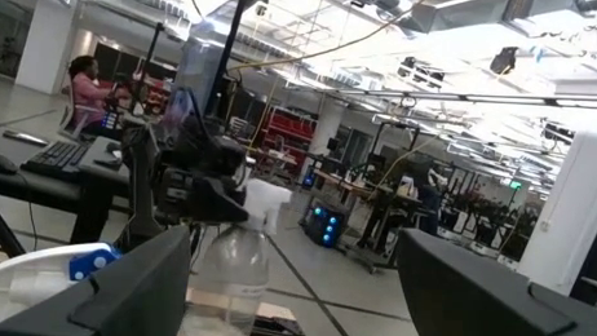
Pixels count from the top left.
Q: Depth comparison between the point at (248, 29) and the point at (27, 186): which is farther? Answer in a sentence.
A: Comparing the point at (27, 186) and the point at (248, 29), the more distant object is the point at (248, 29).
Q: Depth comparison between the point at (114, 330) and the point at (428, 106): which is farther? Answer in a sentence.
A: Comparing the point at (428, 106) and the point at (114, 330), the more distant object is the point at (428, 106).
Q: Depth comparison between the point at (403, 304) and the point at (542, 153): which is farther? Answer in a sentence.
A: Comparing the point at (542, 153) and the point at (403, 304), the more distant object is the point at (542, 153).
